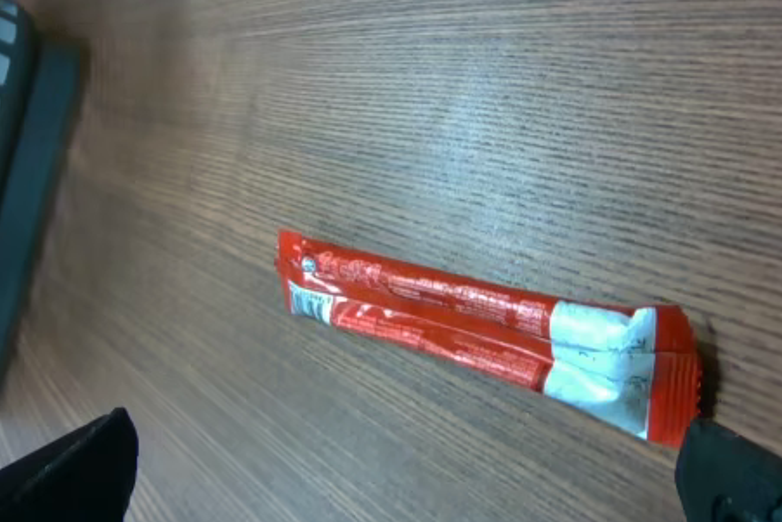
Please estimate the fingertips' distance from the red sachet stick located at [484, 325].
The red sachet stick located at [484, 325] is 2.4 inches away.

